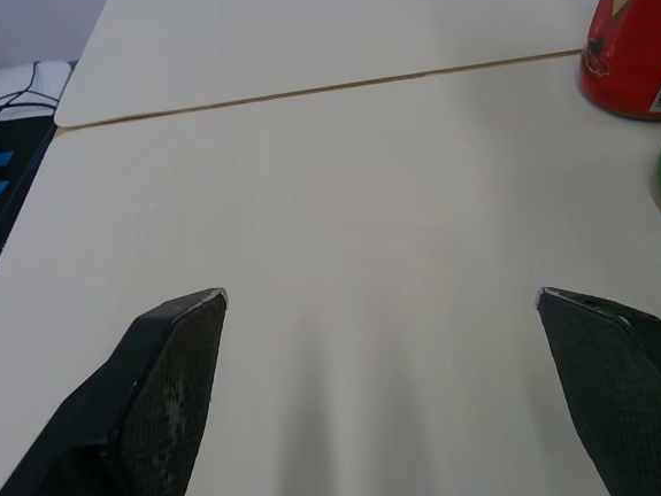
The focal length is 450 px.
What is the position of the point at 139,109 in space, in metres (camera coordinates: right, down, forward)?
(-0.118, -0.086, 0.283)

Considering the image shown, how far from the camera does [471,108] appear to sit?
0.24m

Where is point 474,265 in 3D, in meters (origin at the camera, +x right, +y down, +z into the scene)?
(0.057, 0.007, 0.179)

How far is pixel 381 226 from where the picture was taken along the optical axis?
0.20 m

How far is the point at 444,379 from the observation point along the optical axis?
0.15m

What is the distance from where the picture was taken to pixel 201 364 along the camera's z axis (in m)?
0.08

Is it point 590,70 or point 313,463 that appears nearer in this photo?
point 313,463

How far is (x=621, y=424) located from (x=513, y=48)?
0.25 m

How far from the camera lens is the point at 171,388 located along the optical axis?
2.77 inches

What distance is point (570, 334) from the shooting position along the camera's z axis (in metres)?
0.09

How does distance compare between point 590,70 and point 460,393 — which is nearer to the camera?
point 460,393

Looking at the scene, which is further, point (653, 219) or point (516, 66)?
point (516, 66)

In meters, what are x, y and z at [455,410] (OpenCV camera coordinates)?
(0.042, 0.054, 0.148)

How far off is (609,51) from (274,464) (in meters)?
0.22

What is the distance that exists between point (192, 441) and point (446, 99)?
0.22 m

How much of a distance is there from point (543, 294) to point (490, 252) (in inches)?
3.35

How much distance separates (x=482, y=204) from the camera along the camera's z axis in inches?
7.77

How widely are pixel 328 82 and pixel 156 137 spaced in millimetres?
105

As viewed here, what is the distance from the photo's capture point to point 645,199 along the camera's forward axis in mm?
187

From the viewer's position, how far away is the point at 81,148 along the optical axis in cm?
27.1

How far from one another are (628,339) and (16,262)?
0.841 ft
